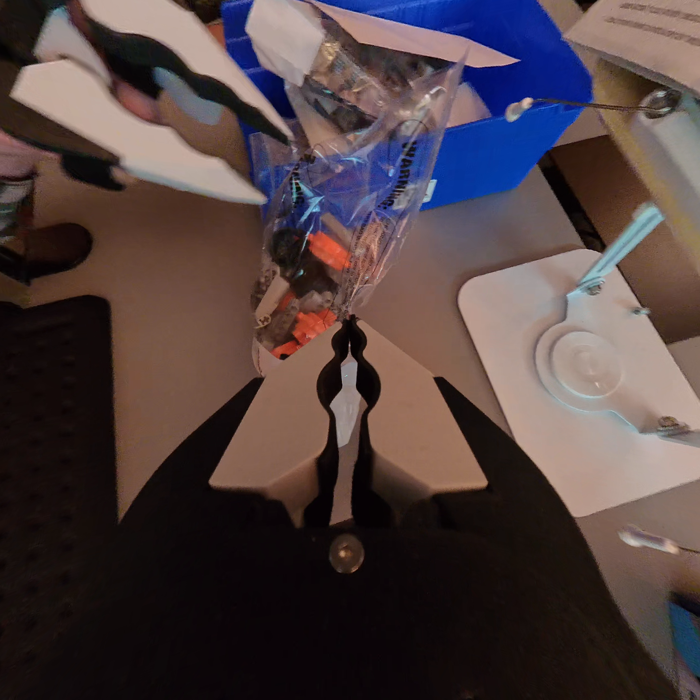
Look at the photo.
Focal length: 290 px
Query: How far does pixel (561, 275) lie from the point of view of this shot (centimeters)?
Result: The depth is 29.9 centimeters.
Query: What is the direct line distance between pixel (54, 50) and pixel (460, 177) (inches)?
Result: Roughly 11.4 inches.
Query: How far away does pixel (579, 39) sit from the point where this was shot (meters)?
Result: Approximately 0.164 meters.
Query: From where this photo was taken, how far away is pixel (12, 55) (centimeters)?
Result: It's about 12.3 centimeters away.
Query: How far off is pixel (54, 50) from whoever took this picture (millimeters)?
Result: Looks like 131 millimeters.
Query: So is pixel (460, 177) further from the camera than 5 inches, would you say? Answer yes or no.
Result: yes
